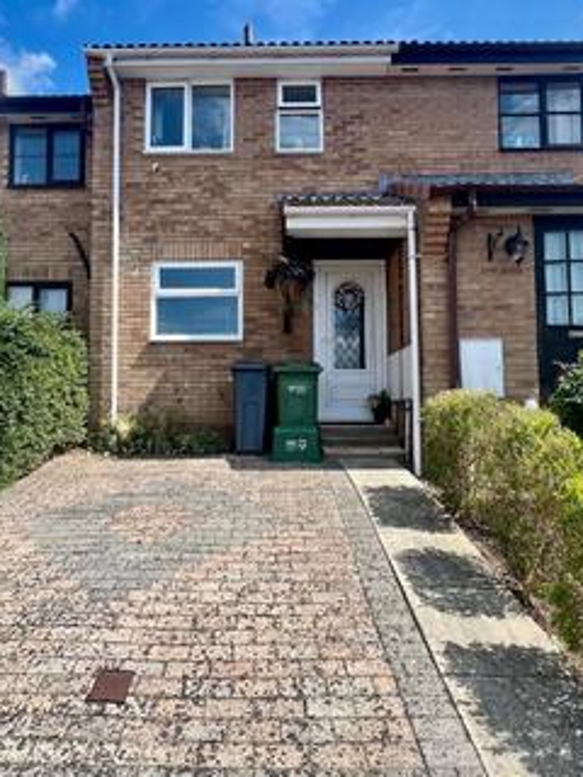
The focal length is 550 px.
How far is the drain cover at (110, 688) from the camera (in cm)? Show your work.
Edges: (86, 701), (134, 672)
True span ≈ 27.8 cm
Span in the image = √((134 − 86)² + (701 − 672)²) = 56 px
Depth = focal length × true span ÷ span in the image = 550 × 27.8 ÷ 56 = 273.0 cm
